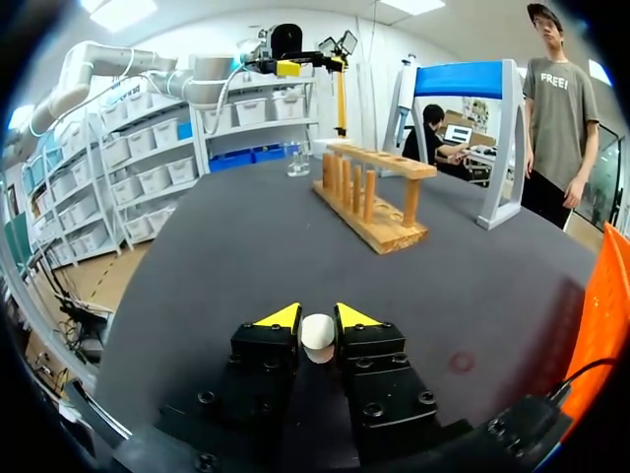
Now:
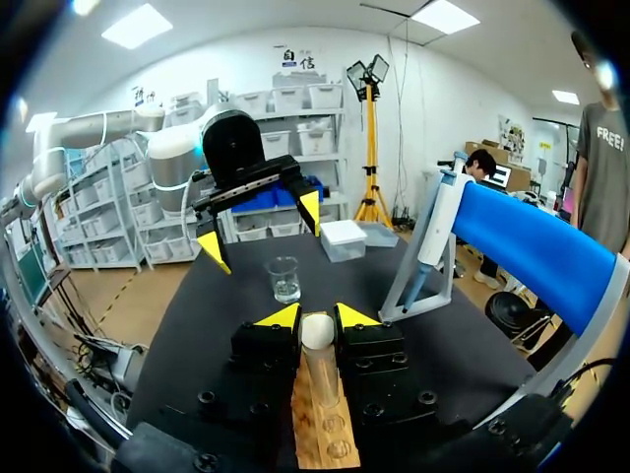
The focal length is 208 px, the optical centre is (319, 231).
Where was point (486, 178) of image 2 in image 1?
[449, 137]
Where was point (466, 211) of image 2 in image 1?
[420, 81]
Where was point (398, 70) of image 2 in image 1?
[365, 47]
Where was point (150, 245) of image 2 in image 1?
[129, 223]
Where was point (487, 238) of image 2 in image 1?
[435, 85]
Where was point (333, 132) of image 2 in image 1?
[305, 99]
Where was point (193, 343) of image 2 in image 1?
[217, 205]
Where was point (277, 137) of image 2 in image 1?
[253, 104]
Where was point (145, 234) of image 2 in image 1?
[124, 213]
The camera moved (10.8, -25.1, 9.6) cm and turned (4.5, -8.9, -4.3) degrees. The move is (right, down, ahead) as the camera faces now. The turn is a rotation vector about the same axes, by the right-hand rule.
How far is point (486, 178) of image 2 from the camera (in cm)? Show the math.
In image 1: (449, 137)
Lens distortion: too large to triangulate
Estimated depth ≈ 153.3 cm
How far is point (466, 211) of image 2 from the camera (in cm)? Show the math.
In image 1: (420, 81)
Lens distortion: too large to triangulate
Estimated depth ≈ 20.4 cm
